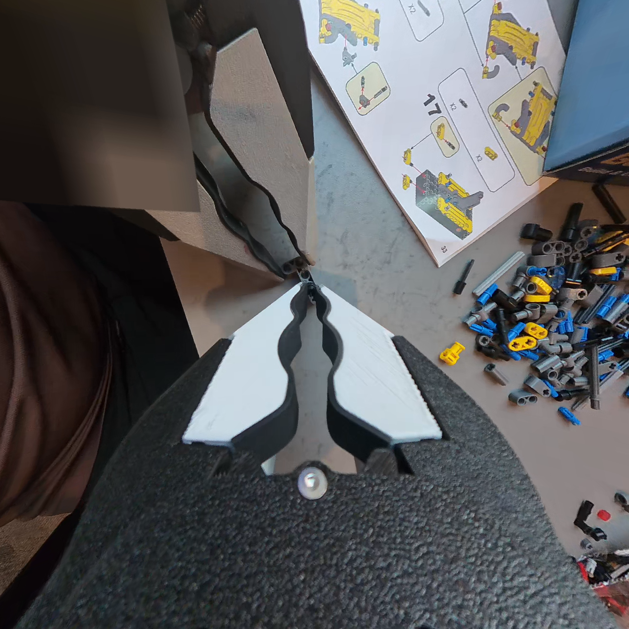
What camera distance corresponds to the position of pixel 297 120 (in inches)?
3.69

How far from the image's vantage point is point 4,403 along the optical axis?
17.9 centimetres

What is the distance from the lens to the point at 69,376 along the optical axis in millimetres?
219

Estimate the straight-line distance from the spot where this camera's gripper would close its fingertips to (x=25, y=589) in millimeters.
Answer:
452

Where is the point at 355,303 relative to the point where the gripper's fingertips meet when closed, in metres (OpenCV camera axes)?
(0.027, 0.007, 0.021)

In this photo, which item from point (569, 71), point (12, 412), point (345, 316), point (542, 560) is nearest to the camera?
point (542, 560)

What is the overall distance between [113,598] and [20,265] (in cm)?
26.1

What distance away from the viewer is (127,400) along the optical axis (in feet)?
0.87

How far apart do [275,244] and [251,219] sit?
0.79 inches

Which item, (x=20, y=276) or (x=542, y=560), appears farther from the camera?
(x=20, y=276)

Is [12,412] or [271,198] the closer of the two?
[271,198]

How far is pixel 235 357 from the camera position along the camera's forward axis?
0.09 meters

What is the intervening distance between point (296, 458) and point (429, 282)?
0.15 meters

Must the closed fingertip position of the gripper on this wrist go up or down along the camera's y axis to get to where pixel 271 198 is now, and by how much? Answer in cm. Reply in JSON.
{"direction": "up", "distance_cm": 3.7}

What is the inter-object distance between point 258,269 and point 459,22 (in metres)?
0.17

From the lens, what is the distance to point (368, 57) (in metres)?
0.14

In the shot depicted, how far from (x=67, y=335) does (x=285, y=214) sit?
0.750 ft

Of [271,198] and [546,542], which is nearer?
[546,542]

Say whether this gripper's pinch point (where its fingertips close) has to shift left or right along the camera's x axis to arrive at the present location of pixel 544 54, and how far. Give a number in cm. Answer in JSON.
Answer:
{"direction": "right", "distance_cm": 13.4}

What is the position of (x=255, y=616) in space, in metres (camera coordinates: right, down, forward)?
(-0.008, 0.042, 0.037)

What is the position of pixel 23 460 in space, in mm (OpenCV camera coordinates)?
(-220, 110, 200)

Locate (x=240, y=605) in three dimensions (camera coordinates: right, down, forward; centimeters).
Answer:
(-1.1, 4.2, 3.8)

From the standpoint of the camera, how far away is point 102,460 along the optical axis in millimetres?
262

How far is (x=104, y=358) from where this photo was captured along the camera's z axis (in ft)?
0.84

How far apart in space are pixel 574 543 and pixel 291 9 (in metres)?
0.38

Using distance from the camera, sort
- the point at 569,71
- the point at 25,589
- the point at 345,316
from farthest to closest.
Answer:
1. the point at 25,589
2. the point at 569,71
3. the point at 345,316

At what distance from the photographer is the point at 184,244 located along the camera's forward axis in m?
0.16
